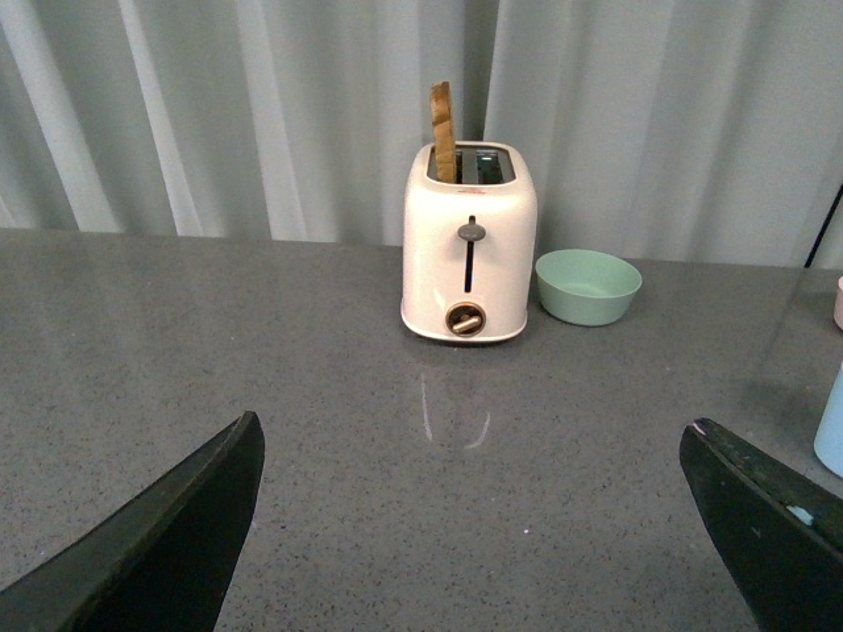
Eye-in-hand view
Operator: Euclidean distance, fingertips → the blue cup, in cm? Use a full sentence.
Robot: The distance separating the blue cup from the fingertips is 44.8 centimeters.
